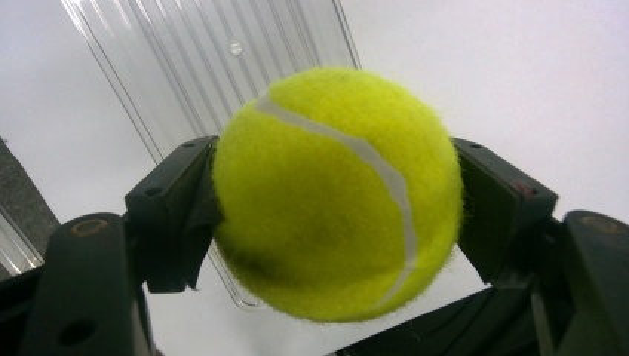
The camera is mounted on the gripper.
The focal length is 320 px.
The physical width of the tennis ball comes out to 6 cm.
